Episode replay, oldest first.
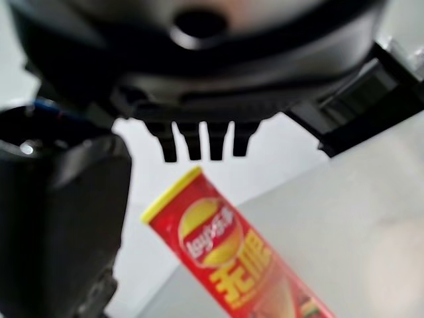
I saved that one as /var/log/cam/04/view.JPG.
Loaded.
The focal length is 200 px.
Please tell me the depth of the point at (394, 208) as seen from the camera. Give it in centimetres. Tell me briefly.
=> Looks like 25.3 centimetres.
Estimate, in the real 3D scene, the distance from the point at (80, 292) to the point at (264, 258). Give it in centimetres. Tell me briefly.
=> Close to 11.1 centimetres.
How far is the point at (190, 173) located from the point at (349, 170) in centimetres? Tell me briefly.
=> My estimate is 38.7 centimetres.
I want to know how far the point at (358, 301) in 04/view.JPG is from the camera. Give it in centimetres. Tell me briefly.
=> The camera is 20.2 centimetres from the point at (358, 301) in 04/view.JPG.
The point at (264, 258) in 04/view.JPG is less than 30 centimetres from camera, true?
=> Yes.
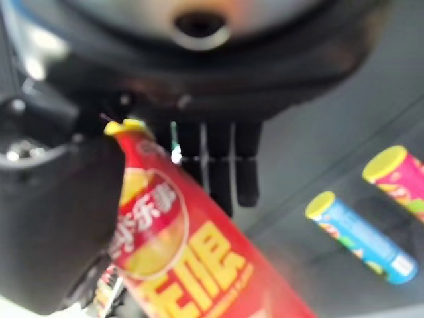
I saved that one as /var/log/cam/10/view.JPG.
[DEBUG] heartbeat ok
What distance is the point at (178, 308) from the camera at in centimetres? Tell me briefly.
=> 7.8 centimetres, roughly.
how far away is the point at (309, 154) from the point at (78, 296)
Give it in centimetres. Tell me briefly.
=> 51.5 centimetres
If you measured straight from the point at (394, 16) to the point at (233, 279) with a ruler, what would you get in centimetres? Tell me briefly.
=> About 47.7 centimetres.
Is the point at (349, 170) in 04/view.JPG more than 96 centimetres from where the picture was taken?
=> No.
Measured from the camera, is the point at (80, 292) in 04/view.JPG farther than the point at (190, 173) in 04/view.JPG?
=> No.
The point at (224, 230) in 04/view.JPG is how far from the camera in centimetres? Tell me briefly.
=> The camera is 14.3 centimetres from the point at (224, 230) in 04/view.JPG.
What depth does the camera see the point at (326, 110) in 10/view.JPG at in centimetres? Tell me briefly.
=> Close to 43.3 centimetres.
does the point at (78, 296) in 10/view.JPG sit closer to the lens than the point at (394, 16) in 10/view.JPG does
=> Yes.
